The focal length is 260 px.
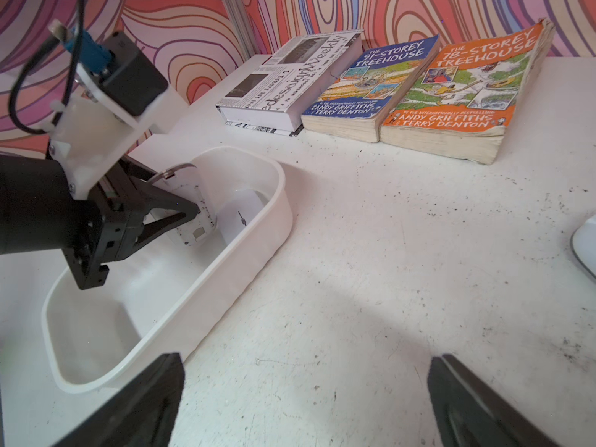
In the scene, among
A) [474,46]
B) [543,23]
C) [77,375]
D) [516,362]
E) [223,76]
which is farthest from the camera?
[223,76]

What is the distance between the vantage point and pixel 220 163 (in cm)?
35.0

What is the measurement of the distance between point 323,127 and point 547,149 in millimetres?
264

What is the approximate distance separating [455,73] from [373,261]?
0.273 metres

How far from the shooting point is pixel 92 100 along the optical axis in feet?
0.576

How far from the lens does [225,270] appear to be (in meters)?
0.234

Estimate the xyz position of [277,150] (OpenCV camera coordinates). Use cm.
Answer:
(-3.2, -10.9, 41.0)

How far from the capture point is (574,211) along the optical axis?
20.8 centimetres

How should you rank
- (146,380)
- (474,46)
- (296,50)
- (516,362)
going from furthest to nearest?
(296,50)
(474,46)
(516,362)
(146,380)

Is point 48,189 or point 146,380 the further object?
point 48,189

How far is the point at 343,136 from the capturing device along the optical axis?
369mm

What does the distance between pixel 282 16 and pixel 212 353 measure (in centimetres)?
69.7

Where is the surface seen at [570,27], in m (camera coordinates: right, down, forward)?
(0.369, -0.246, 0.327)

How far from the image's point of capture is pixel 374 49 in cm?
44.5

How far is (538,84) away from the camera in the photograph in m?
0.308

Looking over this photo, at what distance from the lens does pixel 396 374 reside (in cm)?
18.5

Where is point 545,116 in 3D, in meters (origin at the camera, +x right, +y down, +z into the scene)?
(0.280, -0.112, 0.275)

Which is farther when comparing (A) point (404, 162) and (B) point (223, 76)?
(B) point (223, 76)

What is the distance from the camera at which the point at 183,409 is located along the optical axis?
8.71 inches

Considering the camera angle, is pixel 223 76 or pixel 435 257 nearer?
pixel 435 257

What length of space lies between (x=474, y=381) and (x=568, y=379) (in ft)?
0.496

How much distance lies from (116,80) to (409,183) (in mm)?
269

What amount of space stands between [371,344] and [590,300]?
0.156 m
